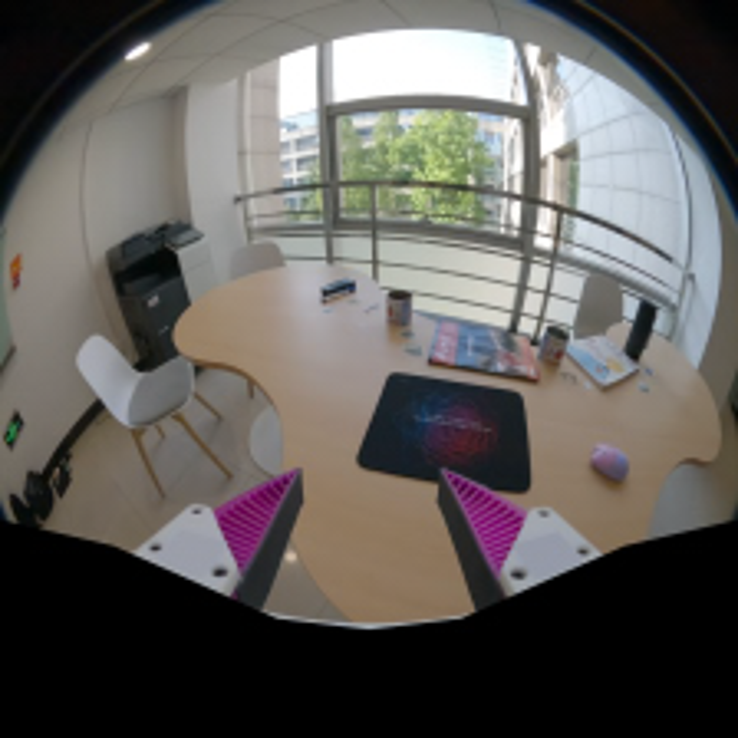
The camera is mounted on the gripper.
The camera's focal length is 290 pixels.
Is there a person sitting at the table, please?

No, nobody is sitting there.

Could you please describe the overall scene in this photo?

The photo shows a bright room with a curved, light wooden table in front of a large window with a metal railing. Several items rest on the table, including a dark mat, a mouse, two cup-like containers and some printed material. White chairs stand around it, a dark printer-like machine is on the left, and a pair of gripper fingers with magenta ribbing reaches in from below.

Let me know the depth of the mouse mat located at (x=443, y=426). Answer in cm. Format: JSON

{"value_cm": 51}

